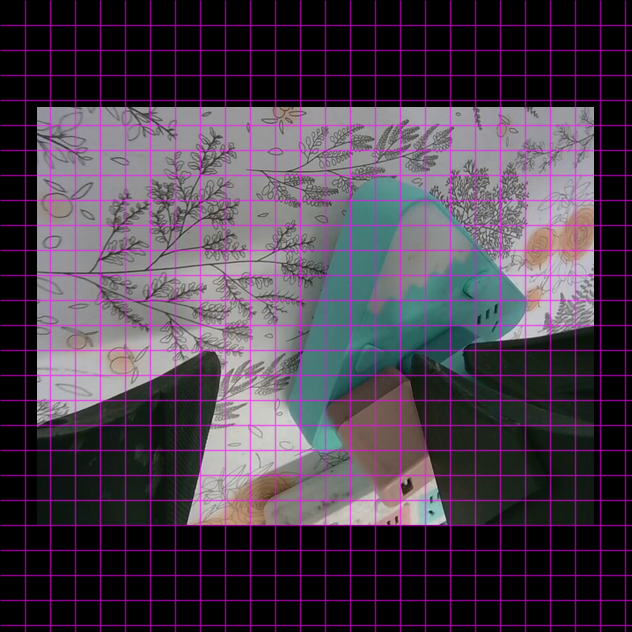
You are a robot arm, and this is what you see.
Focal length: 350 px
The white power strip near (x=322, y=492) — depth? 21.3 cm
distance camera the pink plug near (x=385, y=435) 14.2 cm
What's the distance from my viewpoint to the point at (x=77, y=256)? 13.3 cm
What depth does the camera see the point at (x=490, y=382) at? 13.9 cm
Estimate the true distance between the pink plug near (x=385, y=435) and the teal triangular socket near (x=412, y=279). 6.5 cm
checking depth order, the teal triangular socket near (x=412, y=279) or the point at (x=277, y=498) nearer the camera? the teal triangular socket near (x=412, y=279)
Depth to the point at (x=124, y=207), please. 13.4 cm
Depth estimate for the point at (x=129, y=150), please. 12.8 cm
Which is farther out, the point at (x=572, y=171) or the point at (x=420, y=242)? the point at (x=572, y=171)
